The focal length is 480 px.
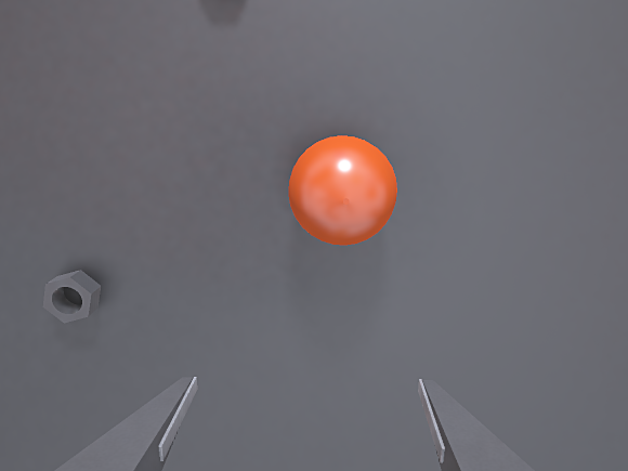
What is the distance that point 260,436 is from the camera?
0.796 ft

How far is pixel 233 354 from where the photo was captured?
0.757 ft

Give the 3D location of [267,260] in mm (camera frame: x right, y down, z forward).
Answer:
(-21, 12, 218)

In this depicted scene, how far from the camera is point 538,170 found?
0.681ft

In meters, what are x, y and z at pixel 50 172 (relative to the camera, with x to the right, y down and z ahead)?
(-0.111, -0.026, 0.209)

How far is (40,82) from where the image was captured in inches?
7.85

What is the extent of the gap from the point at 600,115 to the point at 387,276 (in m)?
0.117

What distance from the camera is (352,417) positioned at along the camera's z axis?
0.240 meters

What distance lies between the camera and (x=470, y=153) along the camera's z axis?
20.6cm

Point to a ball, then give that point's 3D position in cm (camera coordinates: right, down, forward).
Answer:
[342, 190], at (1.0, -1.6, 16.7)

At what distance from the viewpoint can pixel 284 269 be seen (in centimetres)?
22.0

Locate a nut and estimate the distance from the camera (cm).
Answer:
(63,304), 21.9 cm

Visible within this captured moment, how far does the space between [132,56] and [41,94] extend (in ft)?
0.133

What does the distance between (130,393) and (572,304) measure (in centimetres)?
22.0

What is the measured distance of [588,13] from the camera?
0.191 m
